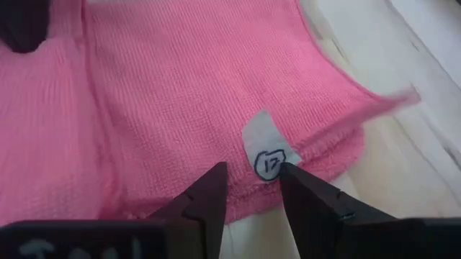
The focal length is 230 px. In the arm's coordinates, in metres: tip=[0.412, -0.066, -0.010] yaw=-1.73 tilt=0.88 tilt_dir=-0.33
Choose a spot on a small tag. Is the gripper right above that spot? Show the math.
Small tag: pixel (266, 150)
Spot straight below the gripper: (254, 171)
Gap right in the image ≈ 0.006 m
Gap up in the image ≈ 0.011 m
Image right, in the arm's axes = (cos(yaw), sin(yaw)) = (cos(-1.73), sin(-1.73)) = (-0.159, -0.987)
Image up, in the arm's axes = (-sin(yaw), cos(yaw)) = (0.987, -0.159)
Move = gap right * image right + gap up * image up = 0.006 * (-0.159, -0.987) + 0.011 * (0.987, -0.159) = (0.010, -0.008) m
Target = tip + move = (0.412, -0.066) + (0.010, -0.008) = (0.422, -0.074) m
Distance to move = sqrt(0.010^2 + (-0.008)^2) = 0.013 m
Lined up (within 0.02 m)? 0.013 < 0.02, so yes
